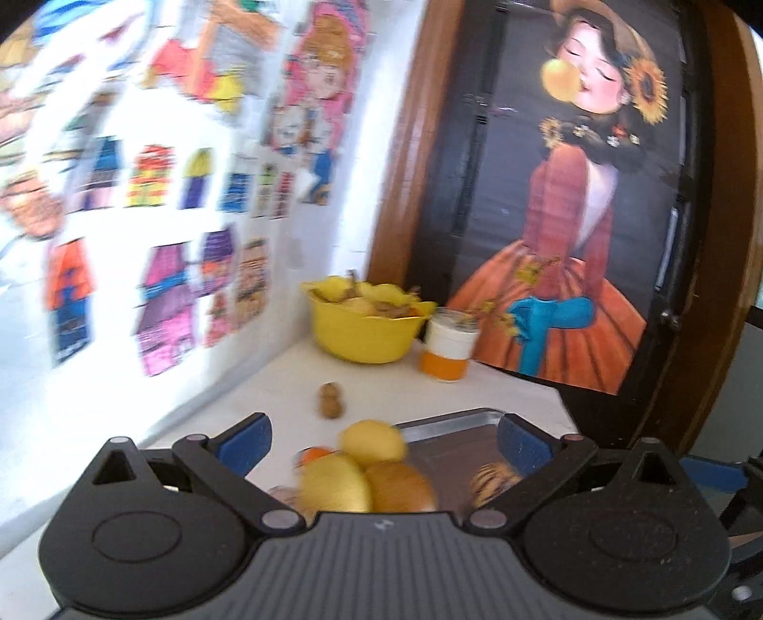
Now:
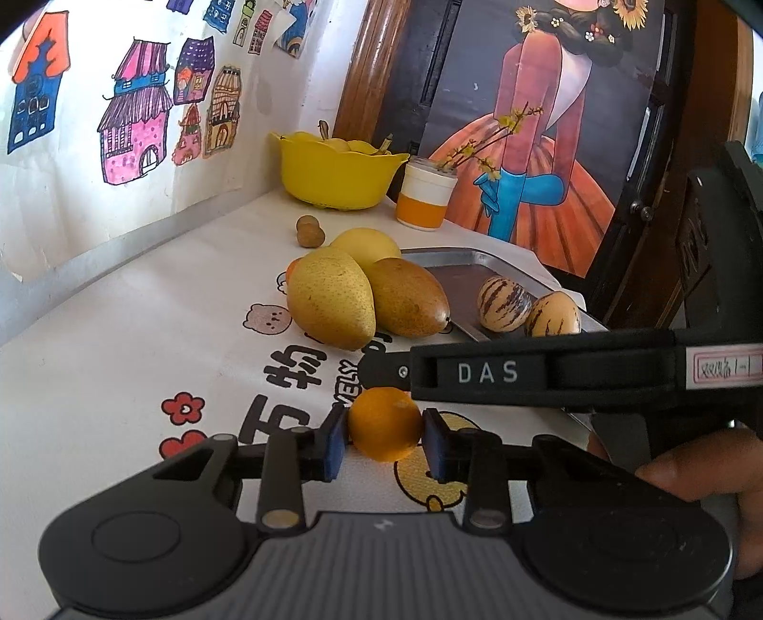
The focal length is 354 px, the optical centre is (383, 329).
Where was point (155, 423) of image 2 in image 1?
hidden
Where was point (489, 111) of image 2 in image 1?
[518, 237]
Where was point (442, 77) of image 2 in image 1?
[472, 204]
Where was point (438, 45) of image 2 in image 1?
[467, 170]
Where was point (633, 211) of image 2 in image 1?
[663, 322]
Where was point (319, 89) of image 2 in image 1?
[351, 229]
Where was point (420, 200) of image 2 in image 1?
[443, 356]
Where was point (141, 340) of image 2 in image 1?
hidden
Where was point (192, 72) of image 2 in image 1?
[214, 262]
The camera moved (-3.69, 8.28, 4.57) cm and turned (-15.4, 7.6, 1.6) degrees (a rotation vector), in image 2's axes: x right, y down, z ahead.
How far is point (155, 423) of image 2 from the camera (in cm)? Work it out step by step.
Same point in image 1: hidden, so can't triangulate
Depth by eye: about 13.3 cm
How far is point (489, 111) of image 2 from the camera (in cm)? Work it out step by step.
Same point in image 1: (518, 237)
Lens distortion: too large to triangulate
Depth by eye: about 71.6 cm
